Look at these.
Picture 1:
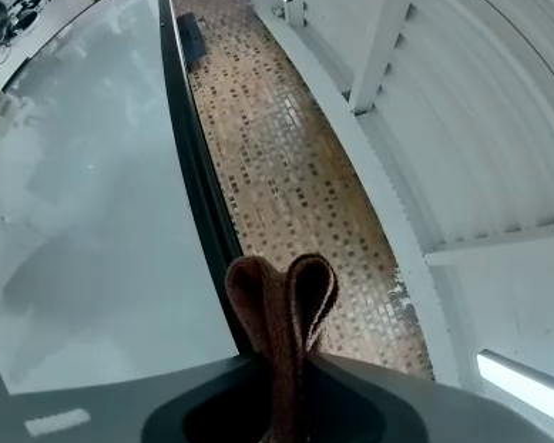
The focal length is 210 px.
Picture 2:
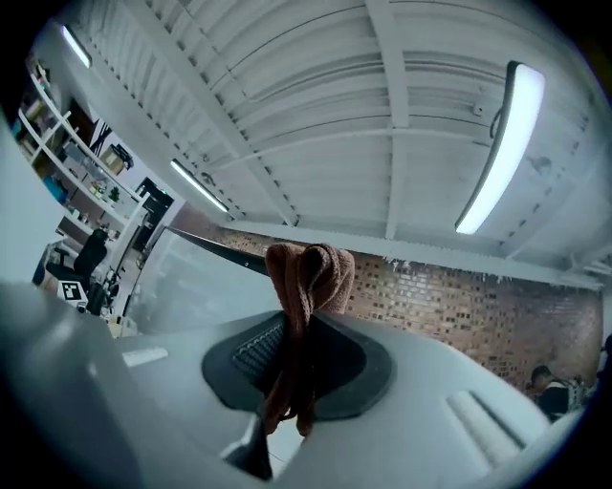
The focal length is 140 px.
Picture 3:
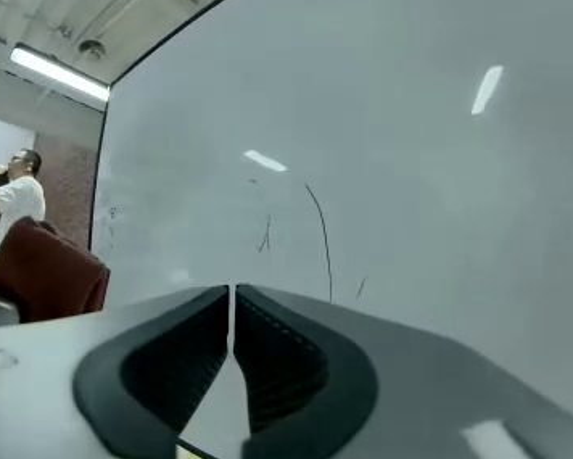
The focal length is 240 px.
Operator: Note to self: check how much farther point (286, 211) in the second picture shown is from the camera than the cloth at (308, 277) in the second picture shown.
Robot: My estimate is 1.9 metres.
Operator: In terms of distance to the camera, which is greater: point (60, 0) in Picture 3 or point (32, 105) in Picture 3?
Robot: Point (32, 105) in Picture 3 is the more distant one.
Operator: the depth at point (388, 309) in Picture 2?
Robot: 1.2 metres from the camera.
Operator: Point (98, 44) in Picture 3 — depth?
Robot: 1.2 metres or so.
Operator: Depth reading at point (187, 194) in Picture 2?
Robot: It's about 2.4 metres away.
